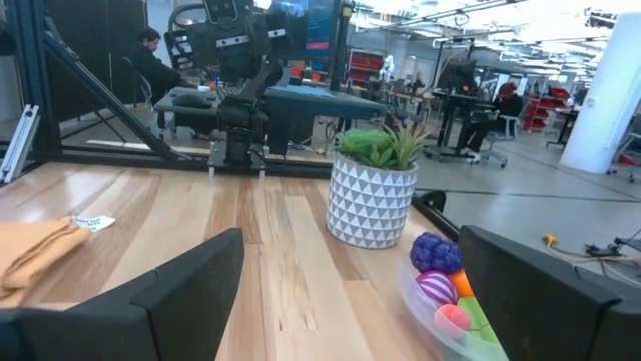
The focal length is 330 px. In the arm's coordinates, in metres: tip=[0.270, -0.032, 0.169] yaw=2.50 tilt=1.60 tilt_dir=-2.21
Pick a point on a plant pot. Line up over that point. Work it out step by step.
Plant pot: at (371, 192)
Going straight down, the gripper lands: below the picture
Offset right in the picture ≈ 0.078 m
Offset up in the picture ≈ 0.332 m
Picture right, in the arm's axes = (cos(yaw), sin(yaw)) = (cos(2.50), sin(2.50)) = (-0.801, 0.598)
Picture up, in the arm's axes = (-sin(yaw), cos(yaw)) = (-0.598, -0.801)
Move = offset right × picture right + offset up × picture up = 0.078 × (-0.801, 0.598) + 0.332 × (-0.598, -0.801) = (-0.261, -0.219) m
Target = tip + move = (0.270, -0.032) + (-0.261, -0.219) = (0.009, -0.251) m
Distance to move = √((-0.261)² + (-0.219)²) = 0.341 m
Already lined up (within 0.02 m)? 0.341 ≥ 0.02, so no
